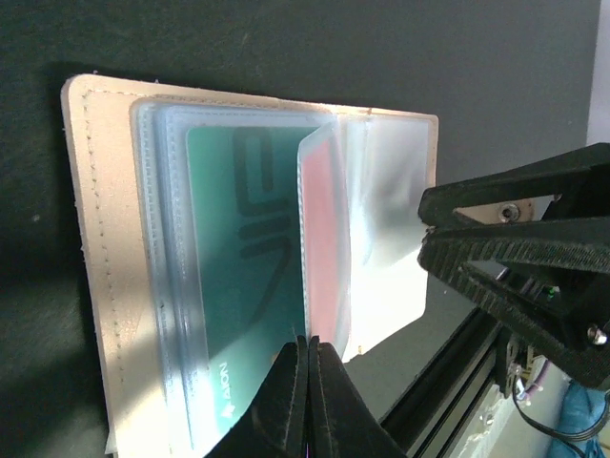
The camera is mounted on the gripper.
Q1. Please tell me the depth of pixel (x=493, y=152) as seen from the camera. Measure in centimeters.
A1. 25.5 centimeters.

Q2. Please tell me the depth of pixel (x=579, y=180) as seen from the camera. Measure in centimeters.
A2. 14.5 centimeters.

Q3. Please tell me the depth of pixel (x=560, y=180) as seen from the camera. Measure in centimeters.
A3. 14.6 centimeters.

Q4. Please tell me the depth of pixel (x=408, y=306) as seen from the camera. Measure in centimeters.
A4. 19.4 centimeters.

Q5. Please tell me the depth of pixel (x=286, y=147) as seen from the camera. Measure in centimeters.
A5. 11.7 centimeters.

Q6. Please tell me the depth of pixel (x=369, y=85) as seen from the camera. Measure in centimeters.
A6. 14.8 centimeters.

